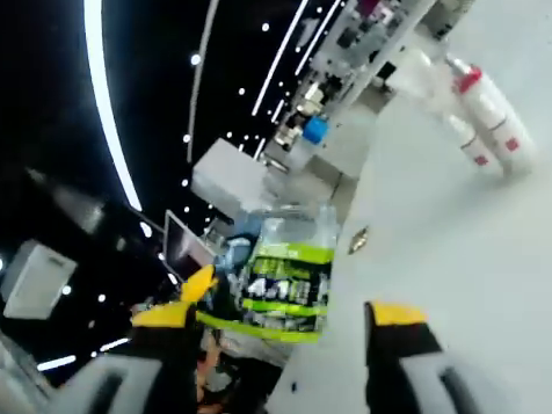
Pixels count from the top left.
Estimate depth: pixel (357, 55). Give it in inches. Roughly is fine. 174 inches
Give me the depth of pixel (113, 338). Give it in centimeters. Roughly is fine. 406 centimeters
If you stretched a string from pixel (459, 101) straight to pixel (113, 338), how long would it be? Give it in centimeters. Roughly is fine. 639 centimeters
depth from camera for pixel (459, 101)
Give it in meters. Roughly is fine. 0.19 meters
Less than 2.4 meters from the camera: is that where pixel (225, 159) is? no
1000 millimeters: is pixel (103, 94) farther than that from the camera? yes
